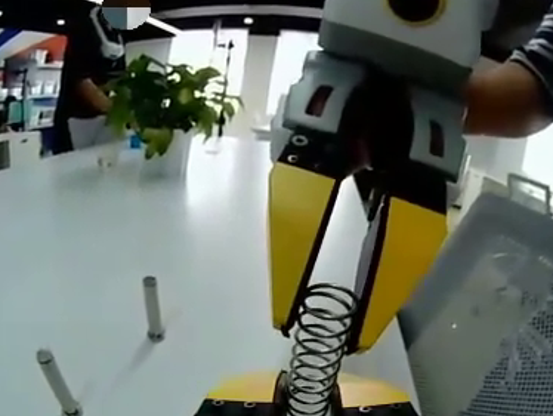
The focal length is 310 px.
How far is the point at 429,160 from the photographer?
104 mm

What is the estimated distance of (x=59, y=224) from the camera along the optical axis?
442 millimetres

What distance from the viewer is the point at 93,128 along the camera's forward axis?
1.178 metres

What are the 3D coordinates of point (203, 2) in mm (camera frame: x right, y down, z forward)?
(-1113, -3046, 3812)

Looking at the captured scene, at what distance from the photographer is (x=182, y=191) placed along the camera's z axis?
689 millimetres

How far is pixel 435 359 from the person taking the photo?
9.83 inches

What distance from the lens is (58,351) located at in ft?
0.648

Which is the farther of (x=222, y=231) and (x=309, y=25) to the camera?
(x=309, y=25)

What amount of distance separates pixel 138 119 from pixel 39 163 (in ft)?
1.802

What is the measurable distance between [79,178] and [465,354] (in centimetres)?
90.5

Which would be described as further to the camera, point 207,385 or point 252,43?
point 252,43

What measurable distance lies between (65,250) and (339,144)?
16.27 inches

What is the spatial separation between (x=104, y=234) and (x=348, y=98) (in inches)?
16.96

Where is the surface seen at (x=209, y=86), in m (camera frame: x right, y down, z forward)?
(-0.171, -0.306, 0.735)

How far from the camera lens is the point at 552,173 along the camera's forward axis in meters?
2.346

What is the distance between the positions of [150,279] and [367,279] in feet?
0.642

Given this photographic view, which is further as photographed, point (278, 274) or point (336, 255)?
point (336, 255)

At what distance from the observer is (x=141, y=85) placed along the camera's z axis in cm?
70.7

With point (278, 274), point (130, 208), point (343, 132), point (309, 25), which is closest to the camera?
point (278, 274)

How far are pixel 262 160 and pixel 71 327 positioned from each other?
3.413ft

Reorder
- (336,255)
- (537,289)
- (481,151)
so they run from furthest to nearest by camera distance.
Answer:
(481,151) → (336,255) → (537,289)

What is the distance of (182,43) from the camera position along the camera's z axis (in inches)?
179.22

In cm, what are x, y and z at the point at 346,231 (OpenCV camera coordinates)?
(12.7, 4.2, 55.3)
